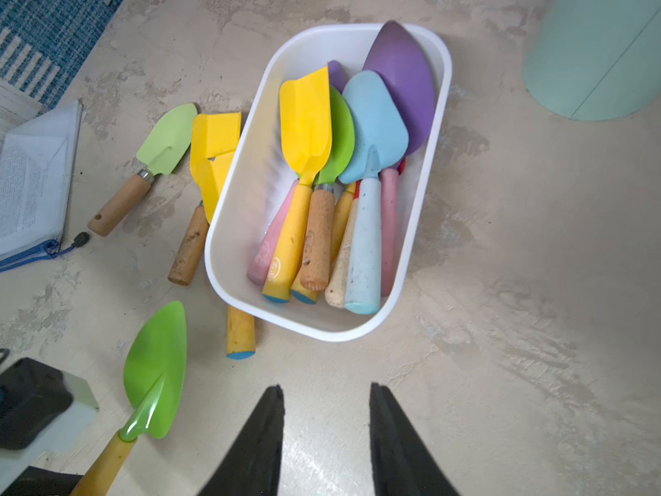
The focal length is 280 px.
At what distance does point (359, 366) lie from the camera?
24.7cm

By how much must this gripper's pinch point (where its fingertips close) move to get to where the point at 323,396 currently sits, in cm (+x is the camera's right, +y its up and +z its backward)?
(-0.5, -7.3, -15.3)

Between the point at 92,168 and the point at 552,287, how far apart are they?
56.7 centimetres

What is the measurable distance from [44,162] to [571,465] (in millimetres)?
707

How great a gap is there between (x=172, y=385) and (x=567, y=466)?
292 millimetres

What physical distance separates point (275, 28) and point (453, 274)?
362 millimetres

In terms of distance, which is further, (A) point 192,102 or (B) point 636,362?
(A) point 192,102

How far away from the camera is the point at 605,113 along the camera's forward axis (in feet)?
0.769

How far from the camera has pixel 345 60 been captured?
271 mm

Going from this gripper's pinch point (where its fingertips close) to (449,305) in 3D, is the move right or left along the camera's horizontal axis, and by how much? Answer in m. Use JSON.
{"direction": "right", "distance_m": 0.102}

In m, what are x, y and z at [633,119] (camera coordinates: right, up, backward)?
(0.256, 0.101, -0.241)

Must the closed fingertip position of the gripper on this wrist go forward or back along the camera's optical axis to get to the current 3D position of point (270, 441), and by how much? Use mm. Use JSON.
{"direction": "back", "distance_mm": 20}

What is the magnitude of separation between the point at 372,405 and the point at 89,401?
7.37 inches

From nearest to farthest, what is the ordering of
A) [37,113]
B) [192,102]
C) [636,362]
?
[636,362] → [192,102] → [37,113]

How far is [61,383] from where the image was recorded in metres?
0.161

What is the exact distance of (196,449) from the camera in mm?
266

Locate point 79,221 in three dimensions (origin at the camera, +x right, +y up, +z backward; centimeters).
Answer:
(-34.9, 3.4, -37.8)

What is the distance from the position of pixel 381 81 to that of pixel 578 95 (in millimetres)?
158

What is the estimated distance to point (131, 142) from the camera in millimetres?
388

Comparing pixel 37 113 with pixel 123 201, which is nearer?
pixel 123 201

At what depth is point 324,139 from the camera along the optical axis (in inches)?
9.74

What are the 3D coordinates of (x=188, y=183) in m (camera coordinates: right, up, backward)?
(-0.178, 0.075, -0.344)

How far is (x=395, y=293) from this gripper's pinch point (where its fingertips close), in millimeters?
103

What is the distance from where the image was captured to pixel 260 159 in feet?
0.872

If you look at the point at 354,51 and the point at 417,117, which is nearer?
the point at 417,117

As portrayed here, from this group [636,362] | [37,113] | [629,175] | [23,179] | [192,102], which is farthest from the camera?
[37,113]

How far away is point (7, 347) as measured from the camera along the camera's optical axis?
0.359 metres
